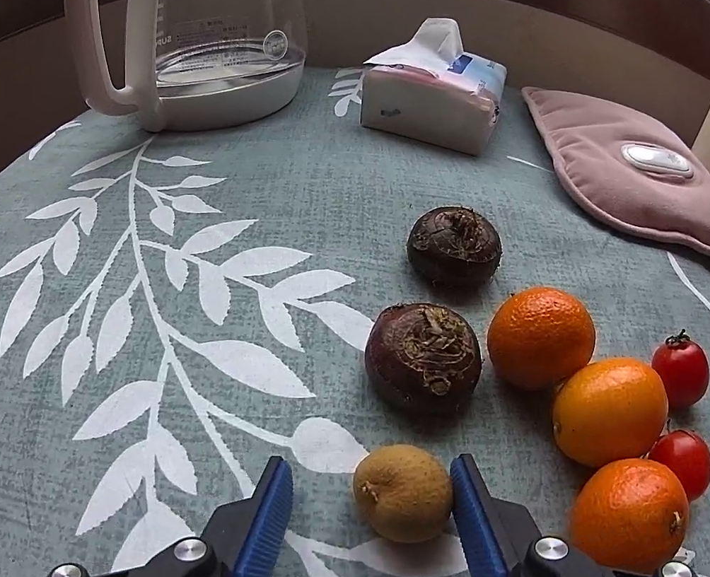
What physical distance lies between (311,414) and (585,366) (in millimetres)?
96

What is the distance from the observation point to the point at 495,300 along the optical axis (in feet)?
0.61

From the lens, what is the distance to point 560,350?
0.431 ft

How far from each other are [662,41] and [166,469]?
26.14 inches

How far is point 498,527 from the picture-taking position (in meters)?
0.08

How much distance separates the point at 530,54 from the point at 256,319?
1.572 feet

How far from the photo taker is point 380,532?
103 mm

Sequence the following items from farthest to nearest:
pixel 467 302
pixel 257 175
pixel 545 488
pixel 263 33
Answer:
pixel 263 33
pixel 257 175
pixel 467 302
pixel 545 488

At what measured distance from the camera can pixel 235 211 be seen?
8.42 inches

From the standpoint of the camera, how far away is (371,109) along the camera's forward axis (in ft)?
0.97

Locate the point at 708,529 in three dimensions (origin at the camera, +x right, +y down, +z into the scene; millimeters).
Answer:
(136, 86, 106)

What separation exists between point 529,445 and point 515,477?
0.047ft

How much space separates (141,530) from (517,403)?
135 mm

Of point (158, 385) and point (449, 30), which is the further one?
point (449, 30)

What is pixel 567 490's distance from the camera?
122 millimetres

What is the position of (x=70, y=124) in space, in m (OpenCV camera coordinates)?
(-0.257, -0.161, 0.316)

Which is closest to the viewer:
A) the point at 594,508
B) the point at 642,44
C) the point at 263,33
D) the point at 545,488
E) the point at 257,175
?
the point at 594,508

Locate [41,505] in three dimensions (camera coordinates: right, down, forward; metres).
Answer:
(-0.104, 0.065, 0.101)

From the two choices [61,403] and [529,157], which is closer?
[61,403]

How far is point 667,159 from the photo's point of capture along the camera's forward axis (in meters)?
0.26

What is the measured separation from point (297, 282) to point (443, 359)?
7.4 cm

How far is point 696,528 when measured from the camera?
107 millimetres

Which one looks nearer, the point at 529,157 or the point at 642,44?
the point at 529,157
